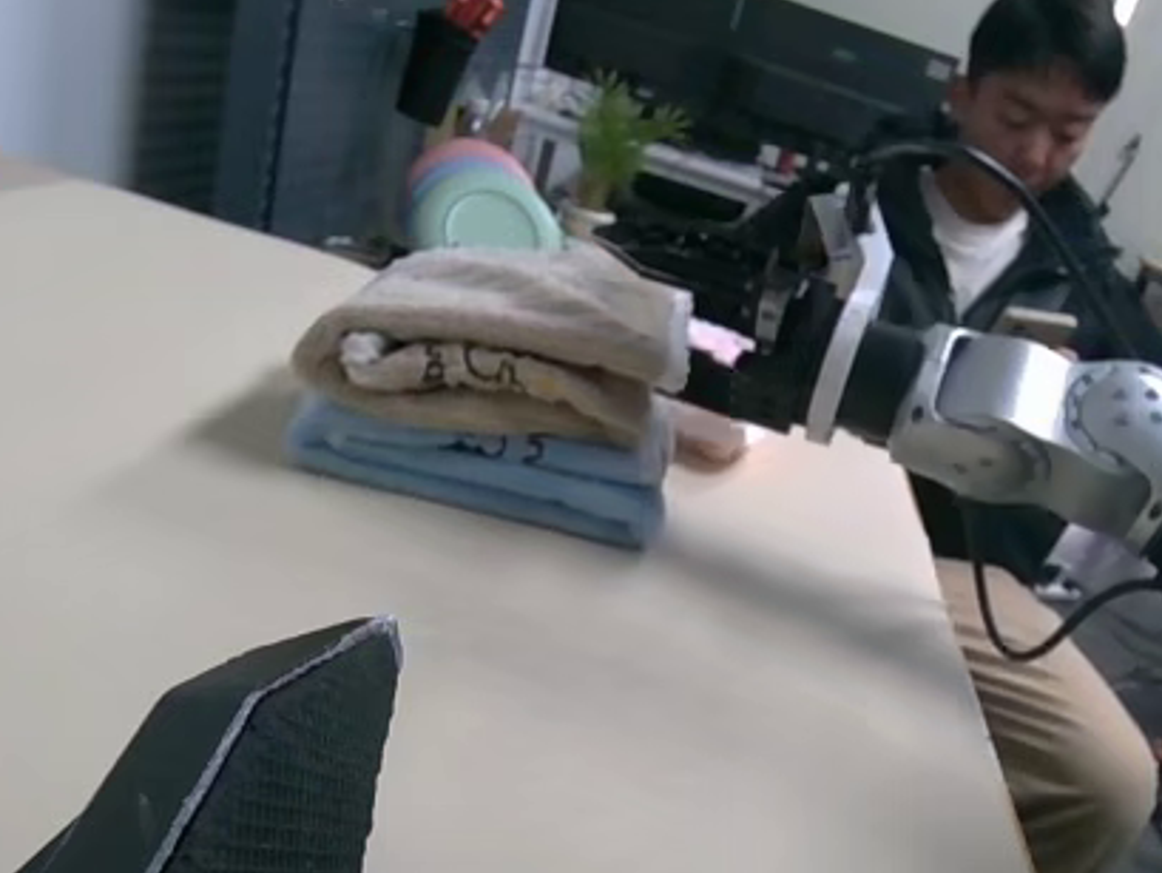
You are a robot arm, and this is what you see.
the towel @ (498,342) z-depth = 46cm
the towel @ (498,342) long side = 15cm
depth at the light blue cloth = 48cm
